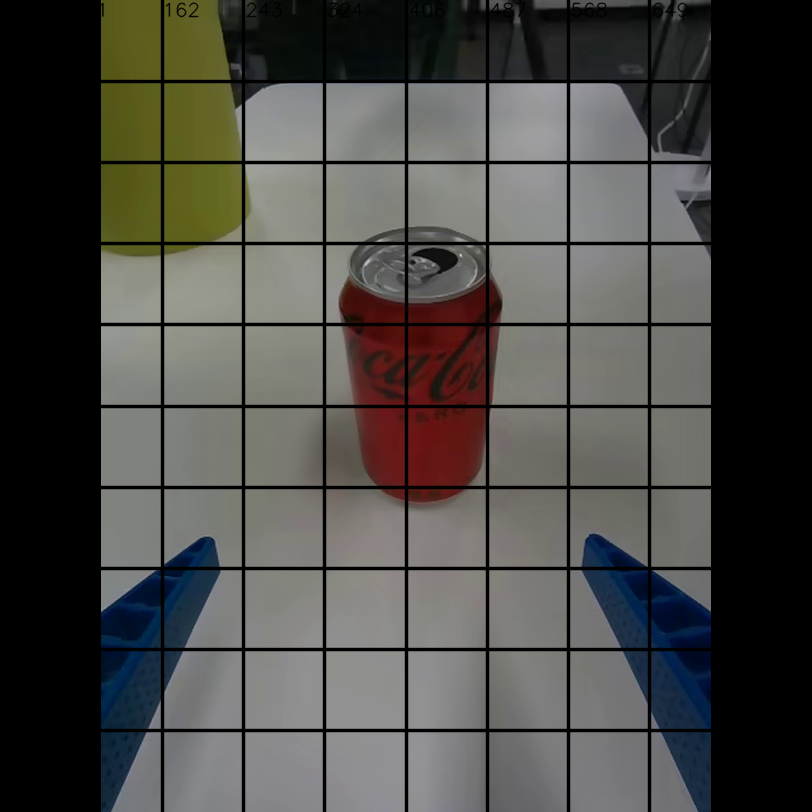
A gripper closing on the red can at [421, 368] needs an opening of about 2.4 inches.
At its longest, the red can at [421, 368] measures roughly 5.0 inches.
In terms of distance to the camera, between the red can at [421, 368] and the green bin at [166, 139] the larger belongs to the green bin.
